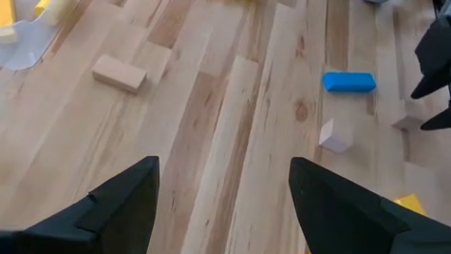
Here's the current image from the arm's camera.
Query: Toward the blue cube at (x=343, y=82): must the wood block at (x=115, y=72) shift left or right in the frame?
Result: right
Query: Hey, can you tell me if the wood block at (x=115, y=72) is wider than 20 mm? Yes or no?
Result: yes
